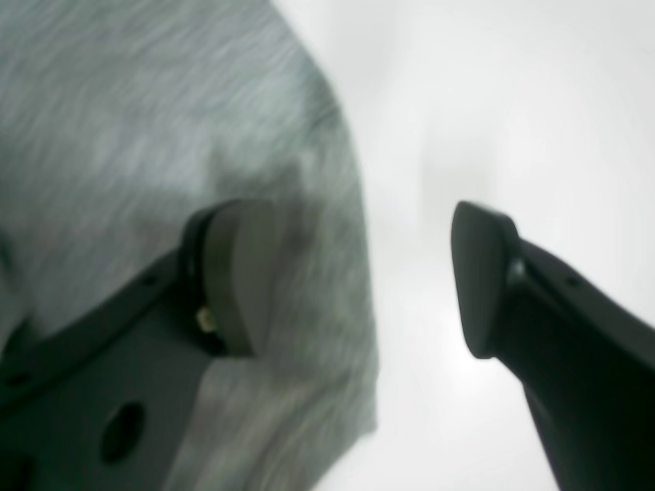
| depth reading for the spot at (467, 460) | 183 millimetres |
| point-to-point distance the spot at (492, 451)–the spot at (467, 460) | 14 millimetres |
| the spot at (492, 451) depth from viewpoint | 185 millimetres |
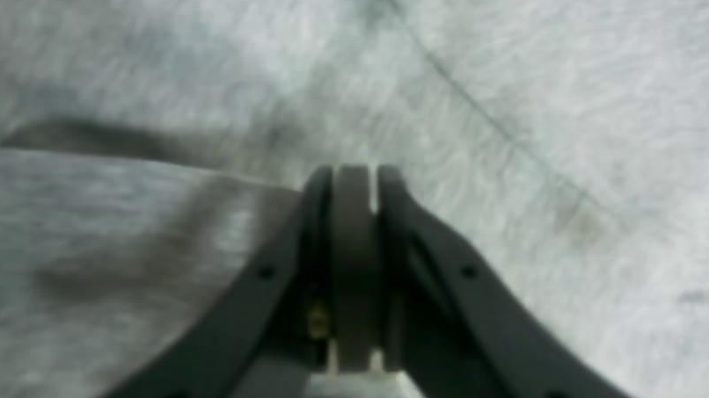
| depth reading for the spot at (98, 113) | 151 millimetres |
| point-to-point distance the spot at (98, 113)–the spot at (667, 341) | 217 millimetres |
| the spot at (615, 125) depth from viewpoint | 181 millimetres |
